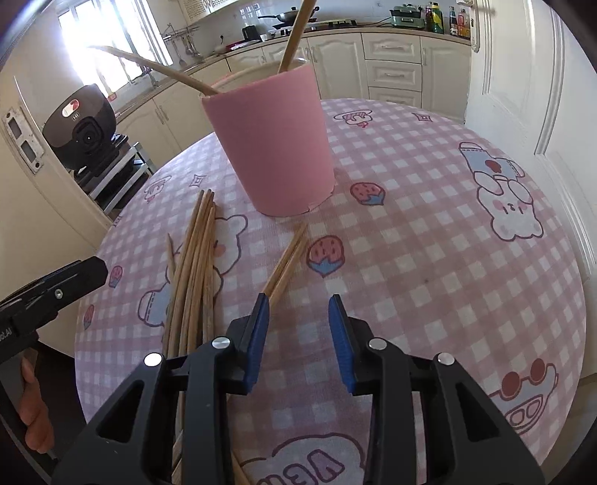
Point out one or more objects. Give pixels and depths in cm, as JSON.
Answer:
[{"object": "pink cup", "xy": [276, 146], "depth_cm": 13.3}, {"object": "pink checked cloth", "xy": [429, 243], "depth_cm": 14.0}, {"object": "rack", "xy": [130, 181], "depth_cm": 68.7}]

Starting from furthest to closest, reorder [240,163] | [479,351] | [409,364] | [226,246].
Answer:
[226,246]
[240,163]
[479,351]
[409,364]

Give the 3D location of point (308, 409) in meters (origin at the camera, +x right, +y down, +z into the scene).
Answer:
(0.006, 0.089, 0.100)

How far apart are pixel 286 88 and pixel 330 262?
0.111m

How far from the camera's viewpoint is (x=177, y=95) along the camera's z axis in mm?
1266

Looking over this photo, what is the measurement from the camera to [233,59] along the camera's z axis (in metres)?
1.493

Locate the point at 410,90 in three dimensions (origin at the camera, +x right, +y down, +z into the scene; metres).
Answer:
(0.799, -1.078, 1.222)

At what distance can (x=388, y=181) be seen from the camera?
0.601ft

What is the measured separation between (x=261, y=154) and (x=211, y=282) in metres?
0.097

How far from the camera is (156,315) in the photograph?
6.17 inches

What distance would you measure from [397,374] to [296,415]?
0.075 meters

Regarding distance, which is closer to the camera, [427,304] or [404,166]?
[427,304]

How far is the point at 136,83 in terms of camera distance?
4.276 ft

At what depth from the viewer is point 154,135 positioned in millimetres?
1226

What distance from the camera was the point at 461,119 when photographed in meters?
1.178

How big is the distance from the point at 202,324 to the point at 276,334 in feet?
0.173

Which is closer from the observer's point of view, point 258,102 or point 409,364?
point 409,364

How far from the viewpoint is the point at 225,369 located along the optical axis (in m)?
0.066
